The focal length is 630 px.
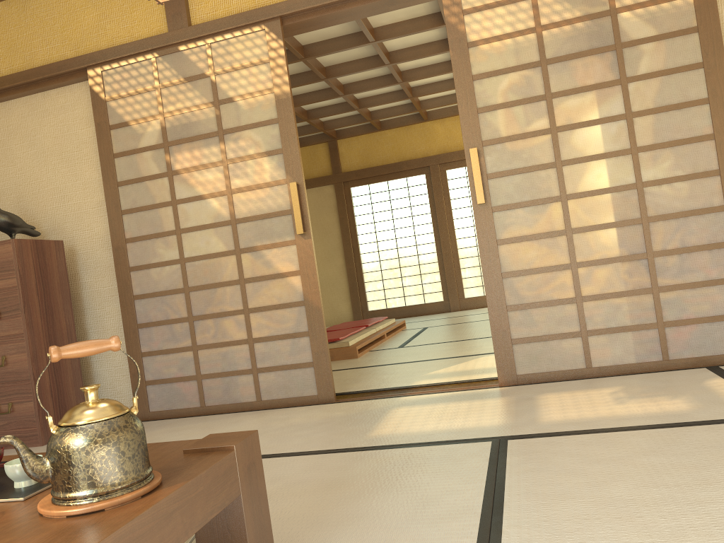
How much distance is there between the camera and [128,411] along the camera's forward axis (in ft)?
3.94

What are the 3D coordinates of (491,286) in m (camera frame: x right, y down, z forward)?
(0.70, 0.08, 3.39)

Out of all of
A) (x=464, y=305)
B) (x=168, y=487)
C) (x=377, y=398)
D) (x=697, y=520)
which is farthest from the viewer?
(x=464, y=305)

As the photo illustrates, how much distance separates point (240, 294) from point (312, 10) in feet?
5.63

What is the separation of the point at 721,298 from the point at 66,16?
428 cm

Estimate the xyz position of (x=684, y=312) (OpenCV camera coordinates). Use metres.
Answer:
(1.63, 0.21, 3.17)

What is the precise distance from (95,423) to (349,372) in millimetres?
3622

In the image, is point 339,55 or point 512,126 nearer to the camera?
point 512,126

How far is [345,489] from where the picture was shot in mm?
2058

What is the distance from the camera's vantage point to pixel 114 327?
4.09 metres

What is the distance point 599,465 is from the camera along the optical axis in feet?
6.36

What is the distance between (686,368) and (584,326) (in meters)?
0.52

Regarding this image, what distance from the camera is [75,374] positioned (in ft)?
12.7

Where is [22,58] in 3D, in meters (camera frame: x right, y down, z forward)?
(-2.29, -1.43, 4.22)

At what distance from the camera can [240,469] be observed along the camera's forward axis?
4.62ft

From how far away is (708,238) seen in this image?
123 inches

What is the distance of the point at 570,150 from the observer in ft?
10.8

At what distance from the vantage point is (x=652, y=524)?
4.88ft

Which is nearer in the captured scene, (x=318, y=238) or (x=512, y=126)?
(x=512, y=126)

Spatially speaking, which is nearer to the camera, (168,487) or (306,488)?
(168,487)

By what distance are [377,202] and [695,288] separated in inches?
268

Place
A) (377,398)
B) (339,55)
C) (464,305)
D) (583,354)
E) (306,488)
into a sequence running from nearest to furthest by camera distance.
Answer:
(306,488)
(583,354)
(377,398)
(339,55)
(464,305)

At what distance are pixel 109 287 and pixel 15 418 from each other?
3.13 feet
